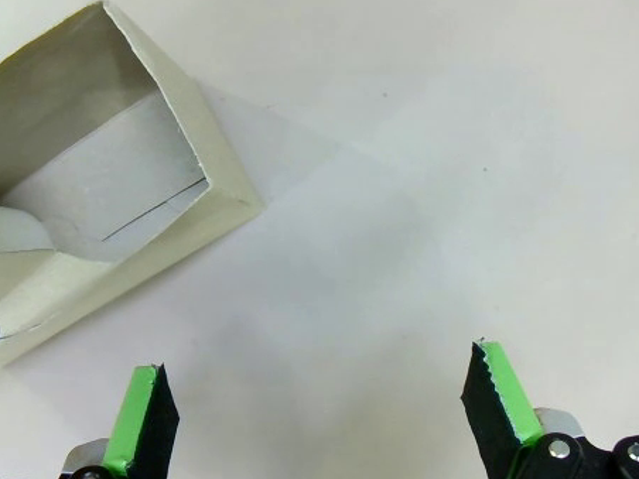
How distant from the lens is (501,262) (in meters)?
0.233

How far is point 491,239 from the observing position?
0.234 meters

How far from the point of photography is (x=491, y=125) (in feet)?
0.780

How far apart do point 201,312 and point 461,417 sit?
0.136 m

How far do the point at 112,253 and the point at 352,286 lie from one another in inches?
4.86

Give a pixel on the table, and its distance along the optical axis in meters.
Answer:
[516,106], 0.237 meters

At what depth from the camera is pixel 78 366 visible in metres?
0.247

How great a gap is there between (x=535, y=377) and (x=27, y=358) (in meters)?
0.269

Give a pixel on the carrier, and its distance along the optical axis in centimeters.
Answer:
(79, 177), 25.4 centimeters

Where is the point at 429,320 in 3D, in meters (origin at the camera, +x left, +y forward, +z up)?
(-0.051, 0.234, -0.038)

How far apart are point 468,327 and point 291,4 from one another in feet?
0.608

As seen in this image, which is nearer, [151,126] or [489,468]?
[489,468]

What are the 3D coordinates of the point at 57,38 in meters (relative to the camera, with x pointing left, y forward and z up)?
(0.099, 0.168, 0.077)

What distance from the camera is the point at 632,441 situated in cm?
8.8

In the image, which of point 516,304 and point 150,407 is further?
point 516,304

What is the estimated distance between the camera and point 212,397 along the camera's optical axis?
0.788 ft

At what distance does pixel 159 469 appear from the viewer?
0.360 feet

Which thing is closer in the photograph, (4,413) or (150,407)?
(150,407)

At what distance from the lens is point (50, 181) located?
0.836 feet
